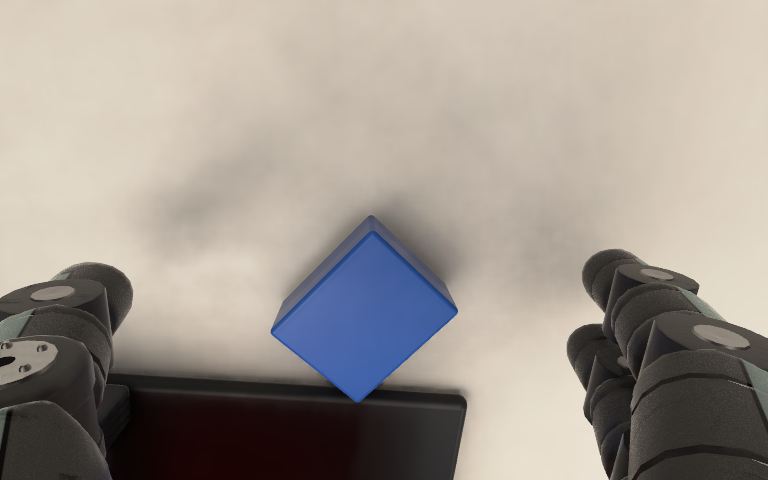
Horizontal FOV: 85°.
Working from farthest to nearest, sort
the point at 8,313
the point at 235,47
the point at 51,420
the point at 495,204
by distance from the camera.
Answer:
the point at 495,204 > the point at 235,47 > the point at 8,313 > the point at 51,420

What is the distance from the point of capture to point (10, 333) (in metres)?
0.10

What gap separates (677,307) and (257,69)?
0.529 feet

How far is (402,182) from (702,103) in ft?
0.43

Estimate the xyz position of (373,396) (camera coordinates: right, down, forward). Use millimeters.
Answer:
(-5, 76, 203)

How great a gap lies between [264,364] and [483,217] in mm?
126

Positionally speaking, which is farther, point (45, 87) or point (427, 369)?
point (427, 369)

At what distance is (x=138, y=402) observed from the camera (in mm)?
195

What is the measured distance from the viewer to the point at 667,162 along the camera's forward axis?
185 mm

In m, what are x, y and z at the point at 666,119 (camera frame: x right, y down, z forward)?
(0.122, -0.052, 0.180)

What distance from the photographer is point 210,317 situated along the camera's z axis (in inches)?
7.70

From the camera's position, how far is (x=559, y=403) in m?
0.22

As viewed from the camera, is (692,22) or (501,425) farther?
(501,425)

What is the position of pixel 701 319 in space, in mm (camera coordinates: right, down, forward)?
(71, 18, 93)

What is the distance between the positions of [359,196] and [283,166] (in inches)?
1.36

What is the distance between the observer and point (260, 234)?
18.5cm

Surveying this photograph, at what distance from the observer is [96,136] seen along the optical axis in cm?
17.0

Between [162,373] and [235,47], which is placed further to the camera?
[162,373]

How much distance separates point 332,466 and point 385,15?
8.24 inches

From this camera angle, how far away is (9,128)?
16.8cm

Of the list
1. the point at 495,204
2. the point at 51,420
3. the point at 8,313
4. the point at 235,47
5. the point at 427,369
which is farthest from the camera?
the point at 427,369

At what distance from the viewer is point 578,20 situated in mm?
167

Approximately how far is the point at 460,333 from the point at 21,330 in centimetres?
16.4
